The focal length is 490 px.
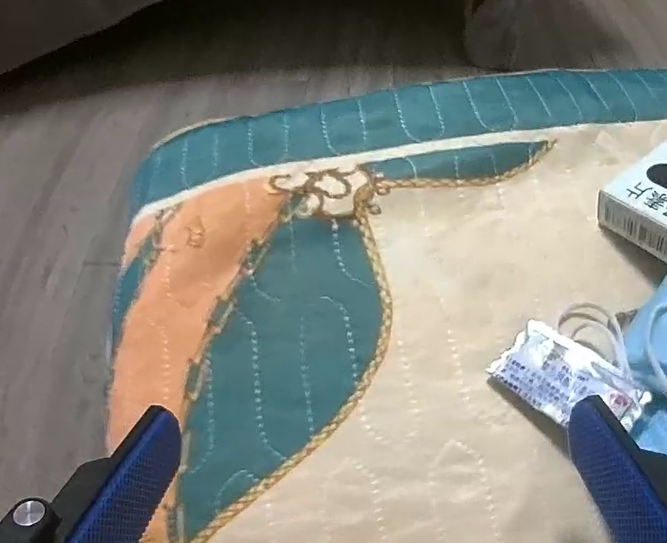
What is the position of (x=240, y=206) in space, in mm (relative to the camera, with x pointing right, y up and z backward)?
(-43, 30, -219)

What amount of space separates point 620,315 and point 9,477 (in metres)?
0.567

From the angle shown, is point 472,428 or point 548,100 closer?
point 472,428

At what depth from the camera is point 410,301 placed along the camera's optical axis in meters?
0.192

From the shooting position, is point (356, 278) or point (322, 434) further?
point (356, 278)

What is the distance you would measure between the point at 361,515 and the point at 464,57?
65.0 cm

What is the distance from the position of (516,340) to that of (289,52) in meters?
0.648

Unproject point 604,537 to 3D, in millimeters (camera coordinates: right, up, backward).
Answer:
(93, -95, -132)

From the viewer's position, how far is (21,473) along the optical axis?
1.340 feet

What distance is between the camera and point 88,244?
55.1 centimetres

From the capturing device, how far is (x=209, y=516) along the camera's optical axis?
155 millimetres

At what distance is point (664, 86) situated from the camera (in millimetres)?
225

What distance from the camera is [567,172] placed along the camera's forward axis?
21.1cm

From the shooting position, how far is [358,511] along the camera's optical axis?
15.3 centimetres

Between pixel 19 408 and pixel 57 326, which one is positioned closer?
pixel 19 408

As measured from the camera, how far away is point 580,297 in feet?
0.596

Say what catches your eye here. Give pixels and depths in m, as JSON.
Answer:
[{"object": "silver foil sachet", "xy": [566, 379], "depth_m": 0.151}]

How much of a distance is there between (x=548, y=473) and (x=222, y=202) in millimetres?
179
